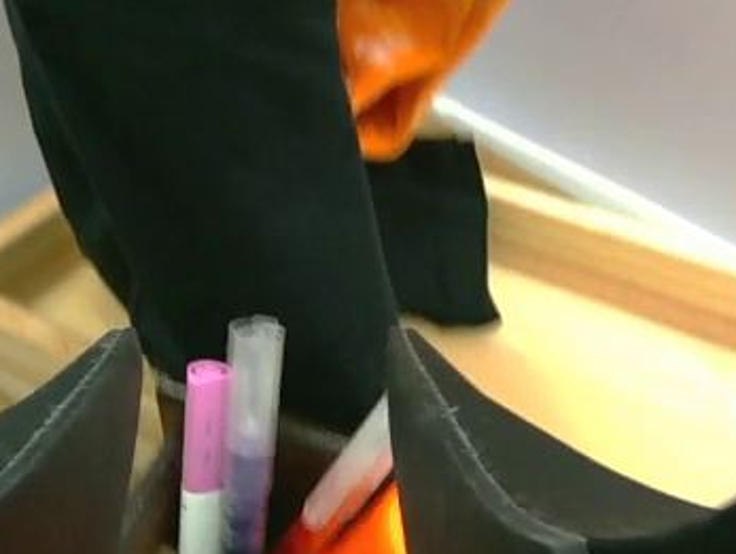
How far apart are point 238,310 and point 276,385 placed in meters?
0.02

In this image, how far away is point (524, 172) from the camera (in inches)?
23.60

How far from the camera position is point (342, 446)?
0.705ft

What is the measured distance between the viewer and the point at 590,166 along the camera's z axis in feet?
2.00

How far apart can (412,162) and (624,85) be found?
17.9cm

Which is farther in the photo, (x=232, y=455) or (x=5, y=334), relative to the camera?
(x=5, y=334)

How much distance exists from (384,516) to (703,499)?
0.762 feet

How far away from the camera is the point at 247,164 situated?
182 mm

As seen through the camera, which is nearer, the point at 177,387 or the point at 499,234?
the point at 177,387

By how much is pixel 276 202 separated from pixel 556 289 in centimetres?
32.0

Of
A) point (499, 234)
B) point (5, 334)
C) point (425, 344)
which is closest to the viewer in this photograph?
point (425, 344)

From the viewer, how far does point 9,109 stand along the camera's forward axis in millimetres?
520

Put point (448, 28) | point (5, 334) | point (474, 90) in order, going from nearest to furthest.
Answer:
point (448, 28) < point (5, 334) < point (474, 90)

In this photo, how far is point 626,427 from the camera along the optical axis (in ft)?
1.34

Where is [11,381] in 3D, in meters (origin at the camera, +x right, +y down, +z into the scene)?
(-0.171, 0.050, 0.387)

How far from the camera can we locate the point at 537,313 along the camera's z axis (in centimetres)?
46.7

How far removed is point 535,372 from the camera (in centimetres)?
43.3

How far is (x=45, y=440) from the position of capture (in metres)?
0.09

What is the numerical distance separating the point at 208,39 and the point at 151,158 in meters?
0.03

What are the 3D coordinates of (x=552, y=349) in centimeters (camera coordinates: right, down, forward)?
(9.5, 3.7, 44.6)

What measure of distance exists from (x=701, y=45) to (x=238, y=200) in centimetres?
41.6

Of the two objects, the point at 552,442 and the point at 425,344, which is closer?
the point at 552,442

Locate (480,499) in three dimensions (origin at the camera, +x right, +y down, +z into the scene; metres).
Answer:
(0.010, 0.020, 0.076)
